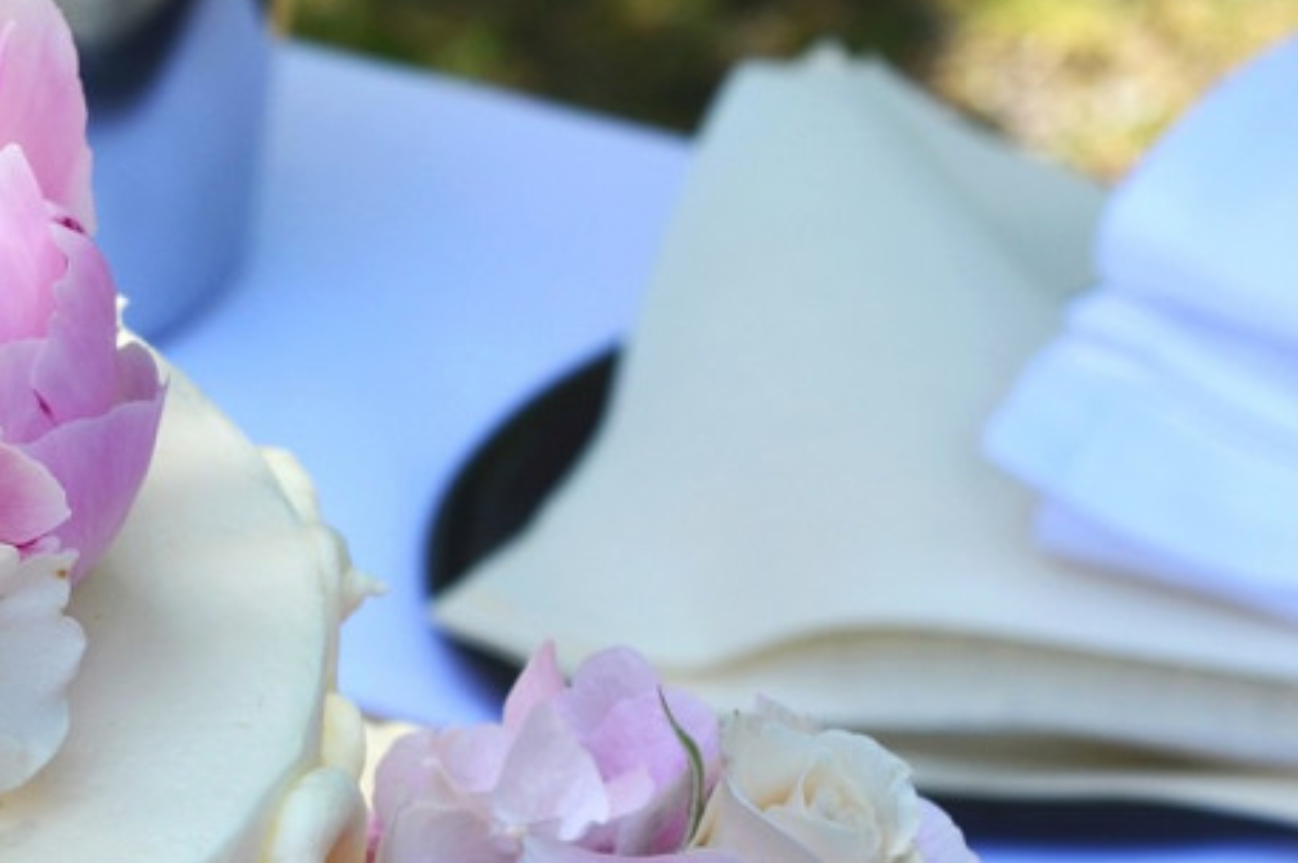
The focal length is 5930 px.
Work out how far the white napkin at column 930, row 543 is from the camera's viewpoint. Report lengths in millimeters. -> 1114 mm
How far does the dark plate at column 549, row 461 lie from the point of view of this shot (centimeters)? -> 119.1 cm
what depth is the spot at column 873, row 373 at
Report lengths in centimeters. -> 117.1 cm
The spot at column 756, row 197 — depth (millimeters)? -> 1238 mm
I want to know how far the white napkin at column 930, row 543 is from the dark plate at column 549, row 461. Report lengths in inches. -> 4.0 in
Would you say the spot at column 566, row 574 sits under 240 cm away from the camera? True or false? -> true
